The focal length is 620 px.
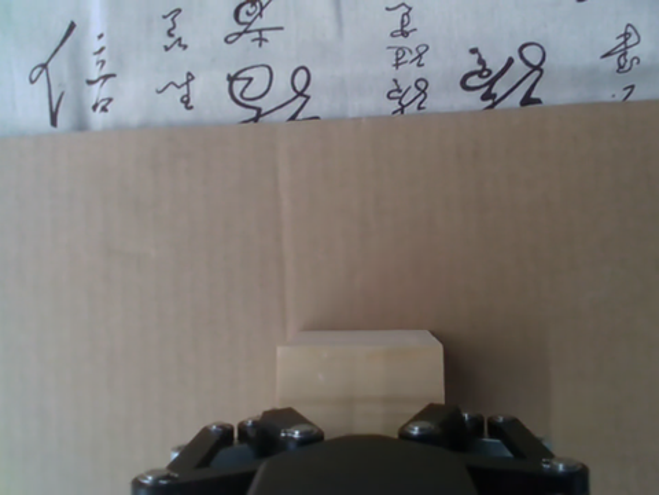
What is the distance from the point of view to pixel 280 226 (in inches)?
11.33

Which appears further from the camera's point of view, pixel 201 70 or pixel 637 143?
pixel 201 70

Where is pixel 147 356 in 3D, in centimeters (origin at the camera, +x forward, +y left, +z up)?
(28.9, 8.2, -5.0)

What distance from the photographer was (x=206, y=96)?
0.970ft

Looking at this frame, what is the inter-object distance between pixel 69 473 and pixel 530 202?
242 millimetres

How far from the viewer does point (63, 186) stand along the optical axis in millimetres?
296

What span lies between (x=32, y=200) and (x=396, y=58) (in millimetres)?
180

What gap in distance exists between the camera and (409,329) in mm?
280

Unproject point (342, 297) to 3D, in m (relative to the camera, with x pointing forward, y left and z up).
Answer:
(0.283, -0.006, -0.023)

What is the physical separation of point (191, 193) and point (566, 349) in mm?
185

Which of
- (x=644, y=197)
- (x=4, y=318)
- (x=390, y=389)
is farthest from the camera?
(x=4, y=318)

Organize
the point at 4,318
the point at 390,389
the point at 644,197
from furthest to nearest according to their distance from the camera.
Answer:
1. the point at 4,318
2. the point at 644,197
3. the point at 390,389

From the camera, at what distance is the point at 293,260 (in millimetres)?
286

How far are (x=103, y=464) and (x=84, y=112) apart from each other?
0.531ft

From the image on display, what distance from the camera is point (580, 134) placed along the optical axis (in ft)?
0.913

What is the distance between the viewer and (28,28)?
1.003 feet

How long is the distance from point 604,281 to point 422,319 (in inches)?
3.32

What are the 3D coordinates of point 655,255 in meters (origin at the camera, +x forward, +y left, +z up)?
(0.273, -0.148, -0.003)

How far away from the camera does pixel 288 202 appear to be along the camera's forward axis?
288 millimetres

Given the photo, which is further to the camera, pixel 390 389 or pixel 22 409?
pixel 22 409

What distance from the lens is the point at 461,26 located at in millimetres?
286

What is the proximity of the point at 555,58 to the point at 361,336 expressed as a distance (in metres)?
0.159

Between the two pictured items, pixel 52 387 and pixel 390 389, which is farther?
pixel 52 387
